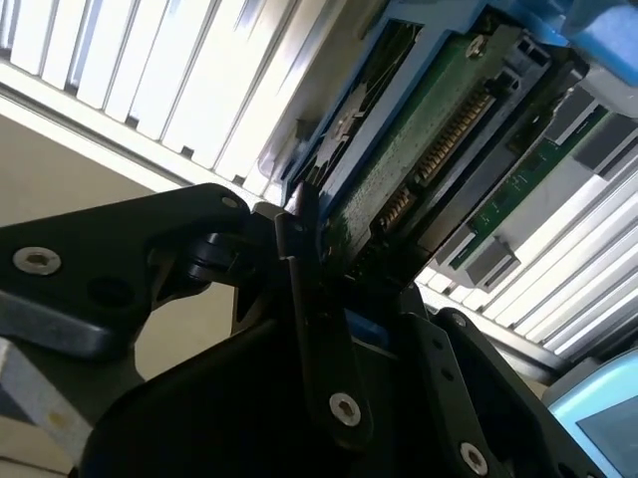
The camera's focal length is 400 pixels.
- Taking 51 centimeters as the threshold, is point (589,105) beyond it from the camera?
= No
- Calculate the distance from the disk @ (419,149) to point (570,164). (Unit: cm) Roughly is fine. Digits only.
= 22
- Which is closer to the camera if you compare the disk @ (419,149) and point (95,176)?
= disk @ (419,149)
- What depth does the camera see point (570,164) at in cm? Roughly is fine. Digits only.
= 27
